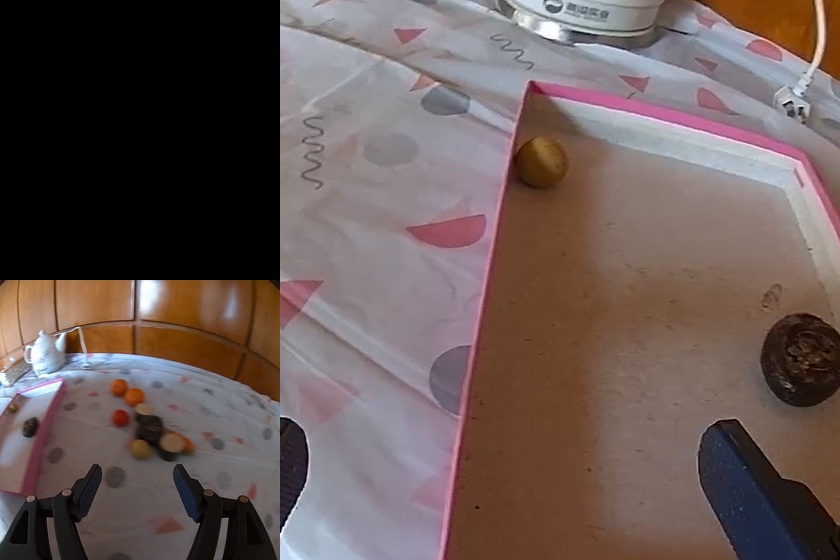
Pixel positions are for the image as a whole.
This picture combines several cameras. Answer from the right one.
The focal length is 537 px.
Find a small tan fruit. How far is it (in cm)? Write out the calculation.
Pixel: (542, 163)
Endpoints: (513, 163), (568, 163)
Apparent size = 568 - 513 = 55 px
Actual size ≈ 2.7 cm
Depth = focal length × actual size / apparent size = 537 × 2.7 / 55 = 26.4 cm
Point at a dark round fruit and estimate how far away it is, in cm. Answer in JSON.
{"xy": [804, 359], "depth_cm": 19.2}
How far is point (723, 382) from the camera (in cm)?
20.5
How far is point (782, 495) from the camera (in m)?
0.078
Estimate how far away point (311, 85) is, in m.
0.319
